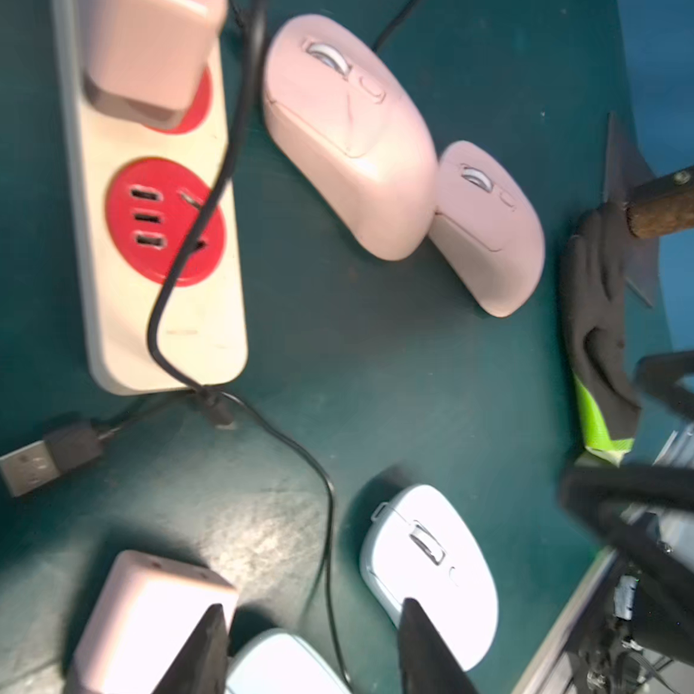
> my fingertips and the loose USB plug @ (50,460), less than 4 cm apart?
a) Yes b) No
b) No
